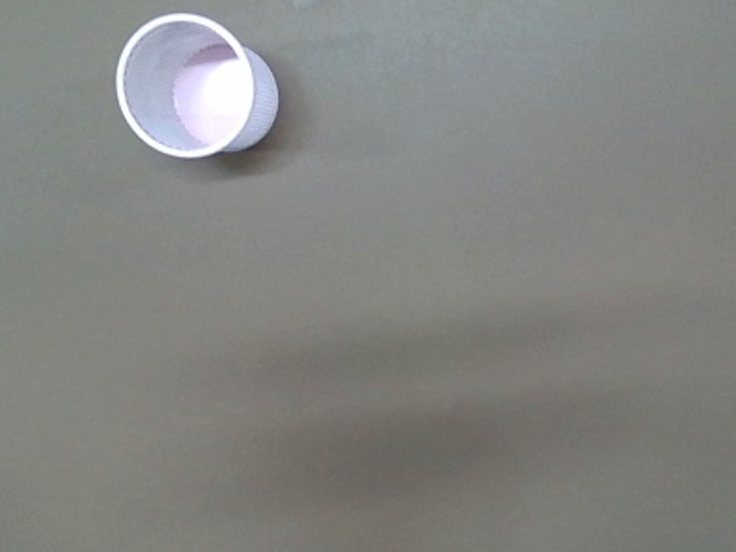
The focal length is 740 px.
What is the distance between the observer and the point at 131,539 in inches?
25.91

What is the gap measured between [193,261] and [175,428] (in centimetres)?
14.7

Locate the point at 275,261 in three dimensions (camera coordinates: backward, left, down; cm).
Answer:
(-59.4, 7.3, -1.1)

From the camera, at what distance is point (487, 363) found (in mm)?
597

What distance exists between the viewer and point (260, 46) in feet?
1.839

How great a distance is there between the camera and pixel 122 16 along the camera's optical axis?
0.564 meters

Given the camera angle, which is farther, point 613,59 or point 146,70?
point 613,59

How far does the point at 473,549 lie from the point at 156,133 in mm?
431

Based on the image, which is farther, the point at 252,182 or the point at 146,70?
the point at 252,182

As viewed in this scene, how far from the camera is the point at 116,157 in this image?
1.924ft

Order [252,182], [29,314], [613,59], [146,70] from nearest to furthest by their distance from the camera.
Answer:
[146,70] < [613,59] < [252,182] < [29,314]

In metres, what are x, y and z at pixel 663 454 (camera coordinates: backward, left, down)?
(-0.601, -0.250, 0.152)

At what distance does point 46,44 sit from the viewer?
573 millimetres

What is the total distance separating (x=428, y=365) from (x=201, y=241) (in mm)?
209

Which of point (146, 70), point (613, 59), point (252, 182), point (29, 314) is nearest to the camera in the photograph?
point (146, 70)

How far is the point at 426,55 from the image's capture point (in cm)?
55.2

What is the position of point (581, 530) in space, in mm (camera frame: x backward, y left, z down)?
(-622, -187, 223)

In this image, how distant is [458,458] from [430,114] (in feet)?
0.937

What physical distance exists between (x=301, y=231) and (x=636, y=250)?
0.869ft

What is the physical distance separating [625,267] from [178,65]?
37.1 centimetres

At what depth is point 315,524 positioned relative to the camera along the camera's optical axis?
0.641 m

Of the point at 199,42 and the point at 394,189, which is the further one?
the point at 394,189

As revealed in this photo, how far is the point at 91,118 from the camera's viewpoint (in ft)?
1.908
